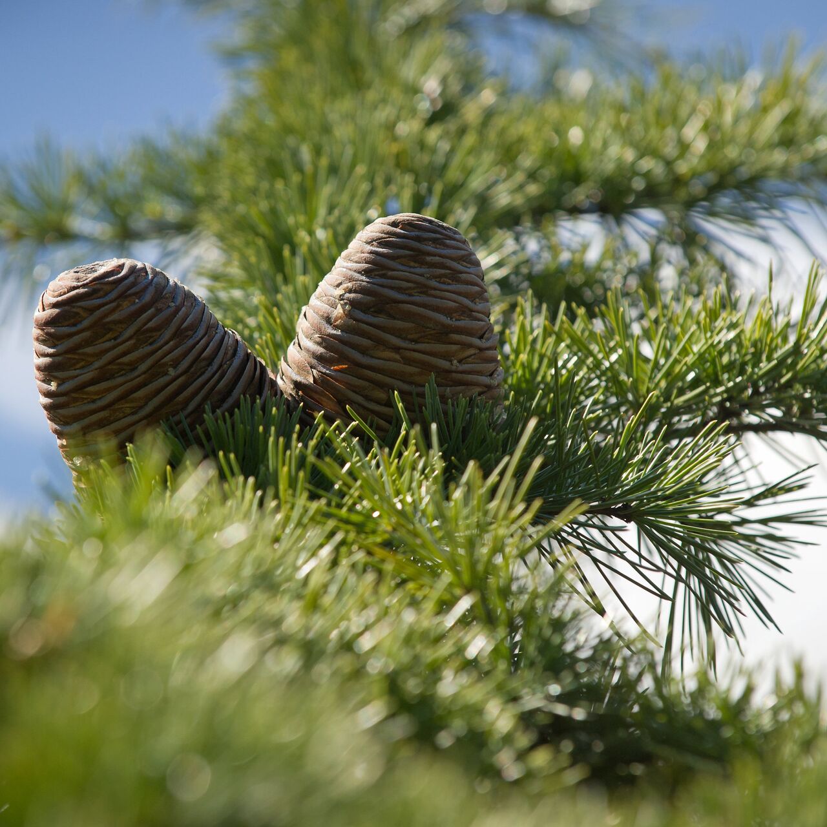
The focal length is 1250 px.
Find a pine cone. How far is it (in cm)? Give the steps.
Location: (133, 355)
Edges: (35, 346), (269, 371)
Span in the image = sqrt((269 - 35)^2 + (371 - 346)^2) = 235 px
True span ≈ 5.6 cm
Distance from the camera = focal length * true span / span in the image = 1250 * 5.6 / 235 = 29.8 cm
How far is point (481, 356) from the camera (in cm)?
31.2
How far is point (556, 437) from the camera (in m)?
0.308
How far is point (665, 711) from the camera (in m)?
0.248
